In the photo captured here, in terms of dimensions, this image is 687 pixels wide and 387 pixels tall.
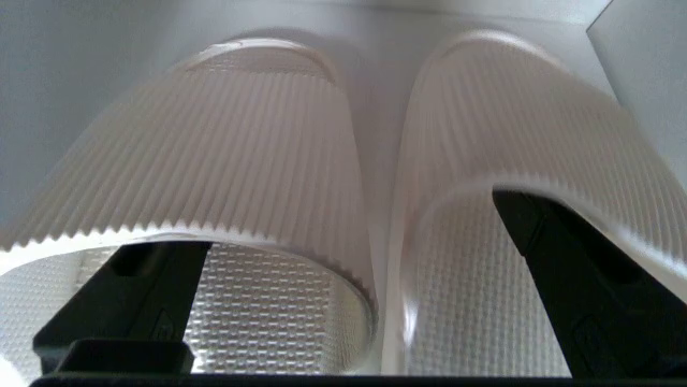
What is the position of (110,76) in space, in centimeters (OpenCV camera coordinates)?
(-12.1, -6.0, 18.3)

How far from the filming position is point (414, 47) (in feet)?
0.669

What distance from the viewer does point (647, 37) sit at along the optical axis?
17.2 centimetres

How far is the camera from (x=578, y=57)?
0.207m

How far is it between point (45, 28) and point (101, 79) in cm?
4.8

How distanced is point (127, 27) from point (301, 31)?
96mm

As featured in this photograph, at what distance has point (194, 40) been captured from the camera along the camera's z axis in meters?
0.195

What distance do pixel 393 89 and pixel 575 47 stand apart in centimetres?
11.7

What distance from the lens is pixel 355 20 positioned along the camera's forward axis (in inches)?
8.26

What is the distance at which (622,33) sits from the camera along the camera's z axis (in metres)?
0.188

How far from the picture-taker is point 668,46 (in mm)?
162

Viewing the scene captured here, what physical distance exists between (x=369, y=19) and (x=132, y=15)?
136 mm

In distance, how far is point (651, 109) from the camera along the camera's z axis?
0.169 metres

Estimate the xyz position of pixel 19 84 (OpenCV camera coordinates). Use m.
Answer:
(-0.161, -0.054, 0.177)

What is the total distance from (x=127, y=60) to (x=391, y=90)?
0.467ft

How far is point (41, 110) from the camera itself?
0.172 meters

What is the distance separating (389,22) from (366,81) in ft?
0.150

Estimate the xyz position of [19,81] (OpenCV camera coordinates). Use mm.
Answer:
(-162, -56, 178)
